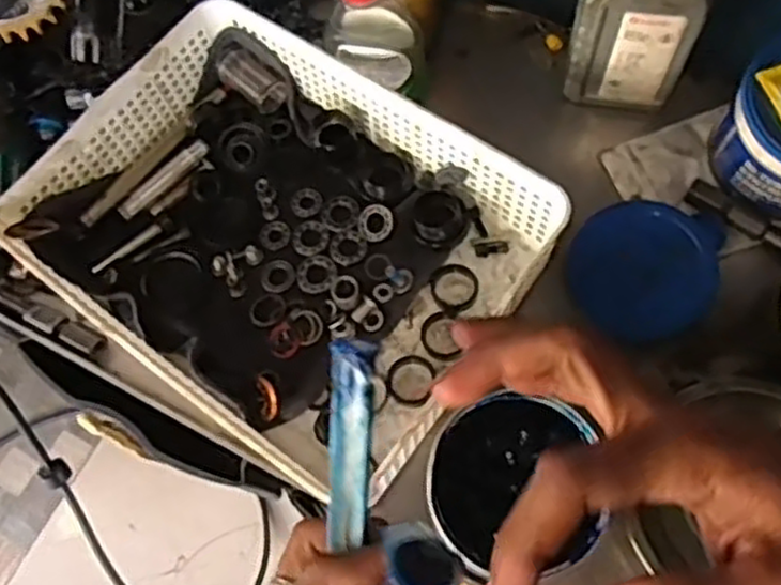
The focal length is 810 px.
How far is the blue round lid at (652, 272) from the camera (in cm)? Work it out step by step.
Opposite edges: (564, 272), (720, 272)
Real span ≈ 11.2 cm
Span in pixels = 720 - 564 = 156 px
Depth = focal length × real span / span in pixels = 810 × 11.2 / 156 = 58.2 cm
